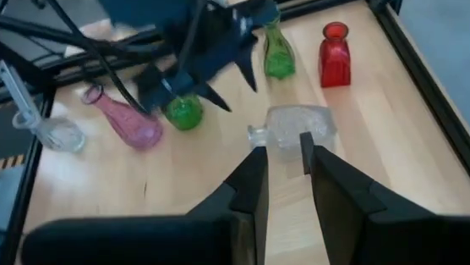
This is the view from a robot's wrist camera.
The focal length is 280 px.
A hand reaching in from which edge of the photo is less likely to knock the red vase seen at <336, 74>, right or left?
left

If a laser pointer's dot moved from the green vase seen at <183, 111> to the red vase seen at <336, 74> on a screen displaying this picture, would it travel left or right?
right

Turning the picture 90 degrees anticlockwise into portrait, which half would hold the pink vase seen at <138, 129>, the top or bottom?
bottom

